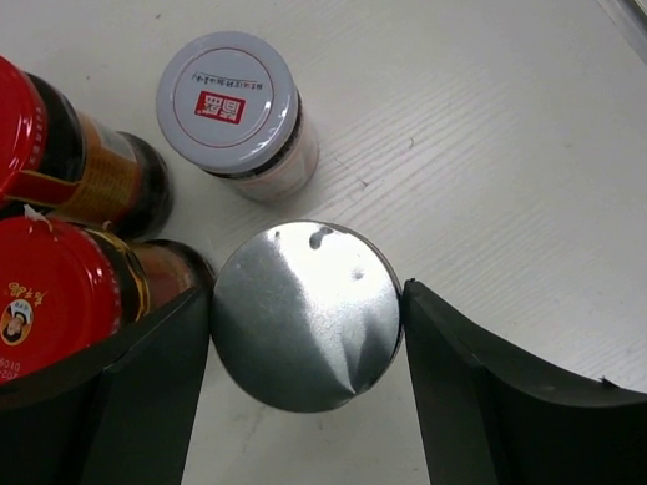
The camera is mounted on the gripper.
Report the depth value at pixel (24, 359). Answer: The camera is 16.7 cm from pixel (24, 359).
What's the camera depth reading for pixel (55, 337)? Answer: I'd estimate 16.7 cm.
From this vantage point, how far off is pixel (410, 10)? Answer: 30.0 cm, roughly.
